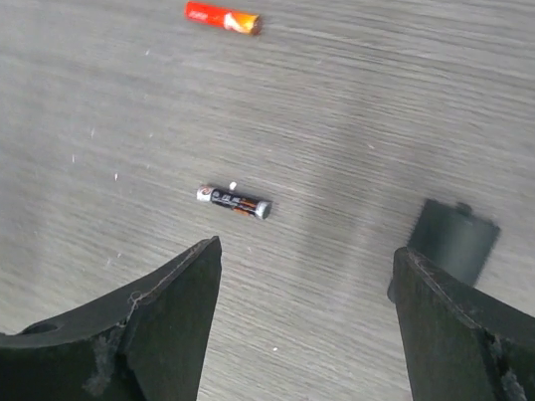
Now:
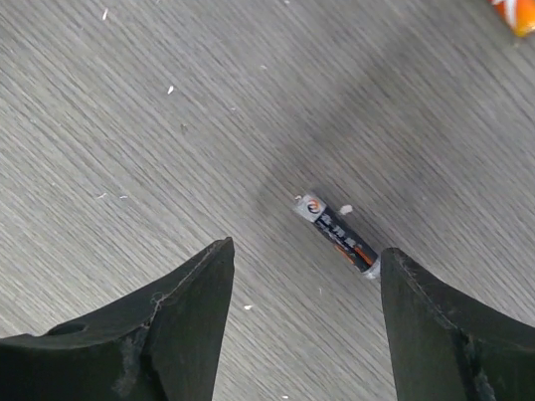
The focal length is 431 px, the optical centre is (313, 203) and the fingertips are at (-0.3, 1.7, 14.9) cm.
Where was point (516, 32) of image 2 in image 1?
[246, 32]
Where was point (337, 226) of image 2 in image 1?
[224, 195]
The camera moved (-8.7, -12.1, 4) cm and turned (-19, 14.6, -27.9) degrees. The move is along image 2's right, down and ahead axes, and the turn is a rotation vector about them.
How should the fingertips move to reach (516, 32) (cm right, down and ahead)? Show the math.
In image 1: (246, 32)
Lens distortion: small
Corrected for the turn = (246, 32) rotated by (19, -14.6, 27.9) degrees = (259, -226)
Shift in y = -226 - 32 = -258 px
Pixels from centre = -226 - 203 = -429 px
Depth = (focal length * move down - pixels from centre * move ahead) / shift = (431 * (-12.1) - (-429) * 4) / (-258) = (-5215.1 - (-1716)) / (-258) = -3499.1 / (-258) = 13.6 cm
Right of the camera = (x - centre x) * depth / focal length = (516 - 313) * 13.6 / 431 = 6.4 cm
Down from the camera = (y - centre y) * depth / focal length = (32 - 203) * 13.6 / 431 = -5.4 cm
Offset = (right, down, depth) - fingertips = (6.4, -5.4, 13.6) - (-0.3, 1.7, 14.9) = (6.7, -7.1, -1.3) cm
Would closing now pinch that exact spot? no
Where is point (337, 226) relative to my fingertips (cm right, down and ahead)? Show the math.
In image 1: (224, 195)
Lens distortion: small
Corrected for the turn = (224, 195) rotated by (19, -14.6, 27.9) degrees = (146, -37)
Shift in y = -37 - 226 = -263 px
Pixels from centre = -37 - 203 = -240 px
Depth = (focal length * move down - pixels from centre * move ahead) / shift = (431 * (-12.1) - (-240) * 4) / (-263) = (-5215.1 - (-960)) / (-263) = -4255.1 / (-263) = 16.2 cm
Right of the camera = (x - centre x) * depth / focal length = (337 - 313) * 16.2 / 431 = 0.9 cm
Down from the camera = (y - centre y) * depth / focal length = (226 - 203) * 16.2 / 431 = 0.9 cm
Offset = (right, down, depth) - fingertips = (0.9, 0.9, 16.2) - (-0.3, 1.7, 14.9) = (1.2, -0.8, 1.3) cm
Would closing now pinch that exact spot? maybe
